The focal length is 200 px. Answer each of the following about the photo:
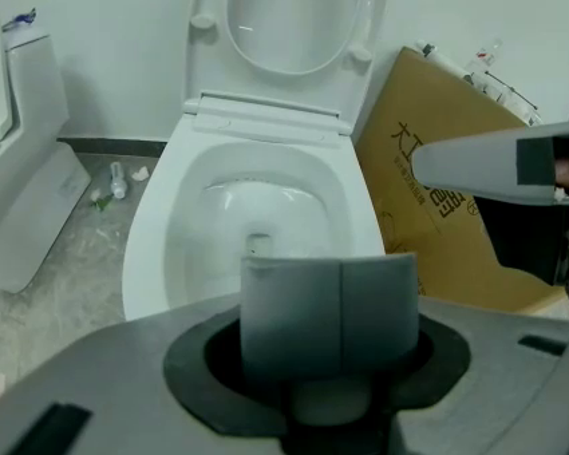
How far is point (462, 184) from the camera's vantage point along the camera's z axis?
72 mm

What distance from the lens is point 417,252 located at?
0.486m

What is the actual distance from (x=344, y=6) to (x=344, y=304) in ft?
1.654

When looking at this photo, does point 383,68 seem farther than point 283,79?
Yes

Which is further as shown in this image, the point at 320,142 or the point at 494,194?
the point at 320,142

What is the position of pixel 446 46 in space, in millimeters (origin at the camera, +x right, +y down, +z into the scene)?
(572, -632, 398)

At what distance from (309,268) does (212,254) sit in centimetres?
38.9

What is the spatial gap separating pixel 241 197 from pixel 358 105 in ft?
1.109

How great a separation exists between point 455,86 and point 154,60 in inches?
36.74

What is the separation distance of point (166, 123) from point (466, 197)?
1.042 metres

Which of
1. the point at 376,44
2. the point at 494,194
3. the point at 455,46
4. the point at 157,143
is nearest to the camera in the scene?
the point at 494,194

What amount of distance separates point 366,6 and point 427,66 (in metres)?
0.311

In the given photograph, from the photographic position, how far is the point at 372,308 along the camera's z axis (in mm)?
68

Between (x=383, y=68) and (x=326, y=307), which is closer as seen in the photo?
(x=326, y=307)

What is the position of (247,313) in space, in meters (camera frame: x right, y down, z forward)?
(-0.013, 0.030, 0.070)

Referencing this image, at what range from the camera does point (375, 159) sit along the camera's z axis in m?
0.658

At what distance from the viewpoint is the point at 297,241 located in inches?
18.97

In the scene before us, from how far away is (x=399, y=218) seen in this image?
551mm

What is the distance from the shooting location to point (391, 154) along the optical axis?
0.568 m

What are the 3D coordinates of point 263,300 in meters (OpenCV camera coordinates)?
(-0.007, 0.025, 0.069)

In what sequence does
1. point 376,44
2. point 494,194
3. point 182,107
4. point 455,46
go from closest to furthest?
point 494,194, point 376,44, point 182,107, point 455,46

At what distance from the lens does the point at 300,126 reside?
385 mm

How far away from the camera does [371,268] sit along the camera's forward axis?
0.069 meters
